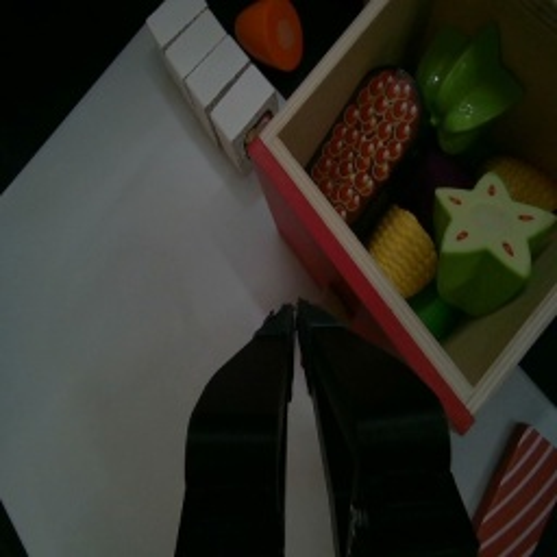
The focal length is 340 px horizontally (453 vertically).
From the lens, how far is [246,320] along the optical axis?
0.747ft

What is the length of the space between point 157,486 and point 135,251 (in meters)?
0.122

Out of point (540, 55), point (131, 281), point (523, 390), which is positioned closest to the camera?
point (540, 55)

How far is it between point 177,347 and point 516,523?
0.210 meters

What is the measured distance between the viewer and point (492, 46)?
16.1 cm

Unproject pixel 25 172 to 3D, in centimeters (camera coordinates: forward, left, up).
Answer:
(27.6, 20.7, 6.6)

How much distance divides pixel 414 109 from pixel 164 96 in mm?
195

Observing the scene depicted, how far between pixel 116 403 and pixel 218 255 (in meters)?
0.102

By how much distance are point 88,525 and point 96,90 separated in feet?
0.813

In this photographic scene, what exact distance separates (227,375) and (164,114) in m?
0.227

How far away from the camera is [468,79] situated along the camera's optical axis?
6.62 inches

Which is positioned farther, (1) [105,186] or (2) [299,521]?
(1) [105,186]

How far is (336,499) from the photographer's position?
0.330 ft

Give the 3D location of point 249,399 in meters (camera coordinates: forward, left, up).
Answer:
(0.080, 0.007, -0.021)

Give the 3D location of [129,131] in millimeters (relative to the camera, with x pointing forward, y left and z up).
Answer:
(270, 118, 89)

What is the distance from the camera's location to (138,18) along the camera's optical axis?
11.49 inches

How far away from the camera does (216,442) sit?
0.232 ft

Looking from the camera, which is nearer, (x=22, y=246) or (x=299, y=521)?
(x=299, y=521)

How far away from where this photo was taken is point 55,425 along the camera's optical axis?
0.761ft

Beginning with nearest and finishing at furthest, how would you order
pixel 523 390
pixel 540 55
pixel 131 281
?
pixel 540 55
pixel 523 390
pixel 131 281

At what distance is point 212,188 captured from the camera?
250 millimetres

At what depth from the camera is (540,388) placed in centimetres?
19.6

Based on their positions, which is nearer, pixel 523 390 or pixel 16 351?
pixel 523 390
